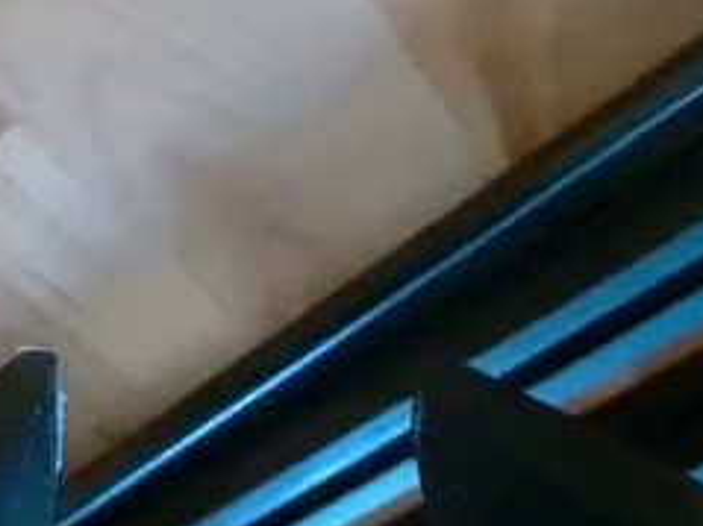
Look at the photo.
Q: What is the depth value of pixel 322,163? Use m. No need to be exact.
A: Approx. 0.14 metres.
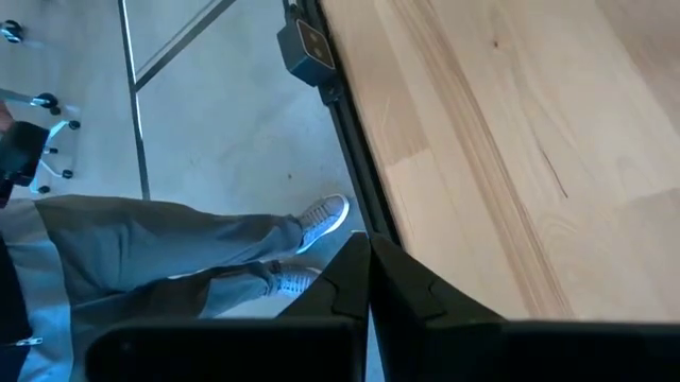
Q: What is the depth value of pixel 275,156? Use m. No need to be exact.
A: Approx. 1.49 metres.
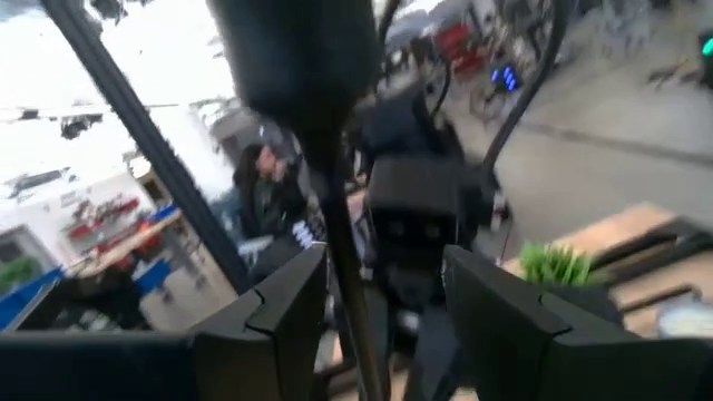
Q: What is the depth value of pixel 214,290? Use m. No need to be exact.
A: Approx. 4.21 metres.
